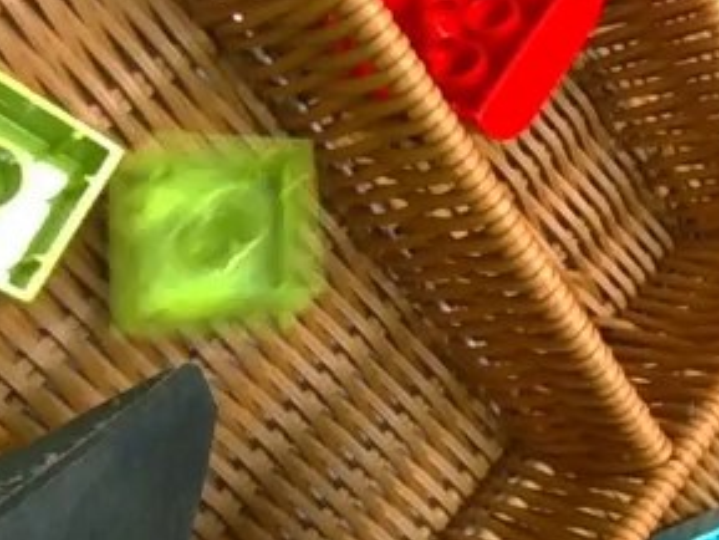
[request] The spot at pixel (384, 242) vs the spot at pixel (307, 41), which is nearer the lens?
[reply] the spot at pixel (307, 41)
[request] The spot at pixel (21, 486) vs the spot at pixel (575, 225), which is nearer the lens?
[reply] the spot at pixel (21, 486)
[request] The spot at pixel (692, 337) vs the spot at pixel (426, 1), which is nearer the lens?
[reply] the spot at pixel (426, 1)
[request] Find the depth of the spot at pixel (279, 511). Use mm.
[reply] 222 mm
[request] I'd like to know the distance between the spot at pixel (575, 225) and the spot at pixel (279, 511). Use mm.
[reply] 112 mm
